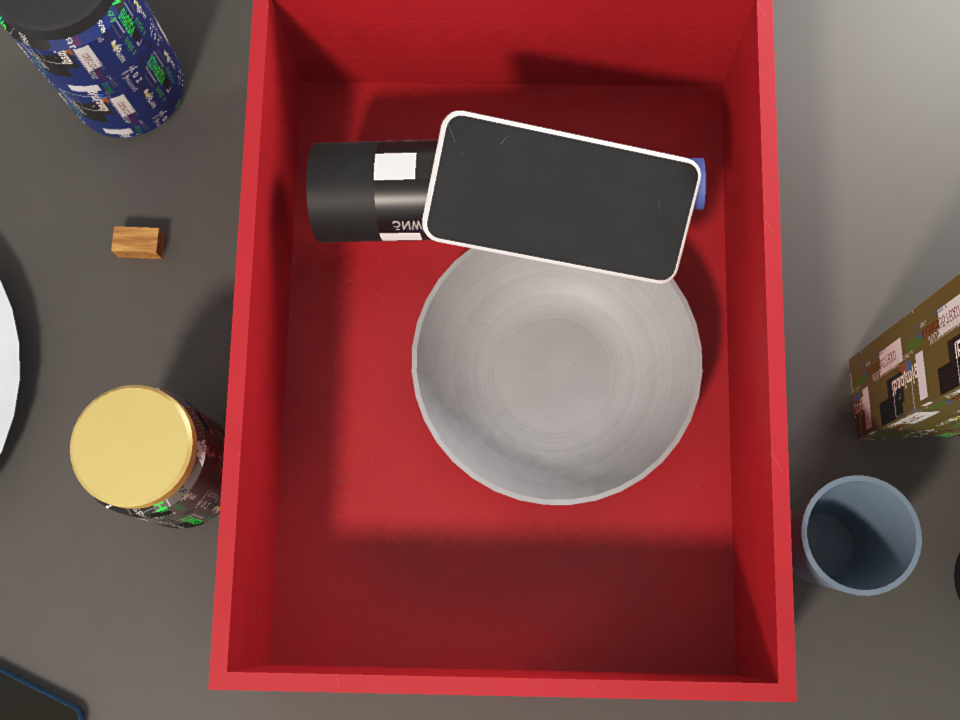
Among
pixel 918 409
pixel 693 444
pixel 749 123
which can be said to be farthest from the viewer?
pixel 693 444

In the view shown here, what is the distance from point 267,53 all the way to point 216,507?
272mm

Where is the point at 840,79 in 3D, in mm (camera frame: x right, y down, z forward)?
(242, -189, 816)

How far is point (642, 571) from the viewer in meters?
0.746

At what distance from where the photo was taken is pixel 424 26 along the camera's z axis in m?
0.741

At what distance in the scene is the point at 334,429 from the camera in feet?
2.522

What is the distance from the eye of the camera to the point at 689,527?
751mm

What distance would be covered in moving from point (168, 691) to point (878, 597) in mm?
437

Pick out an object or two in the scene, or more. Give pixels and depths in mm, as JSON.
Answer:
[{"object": "block", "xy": [138, 242], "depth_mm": 786}, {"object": "cup", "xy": [856, 537], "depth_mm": 739}]

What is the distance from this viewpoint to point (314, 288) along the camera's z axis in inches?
31.05

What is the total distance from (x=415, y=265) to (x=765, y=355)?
9.59 inches

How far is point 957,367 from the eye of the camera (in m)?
0.593

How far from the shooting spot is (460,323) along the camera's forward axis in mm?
764

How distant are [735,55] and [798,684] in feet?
1.278

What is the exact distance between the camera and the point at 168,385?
0.780m

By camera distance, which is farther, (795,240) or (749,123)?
(795,240)

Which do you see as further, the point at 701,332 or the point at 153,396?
the point at 701,332

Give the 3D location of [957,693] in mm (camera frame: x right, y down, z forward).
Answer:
(287, 200, 730)
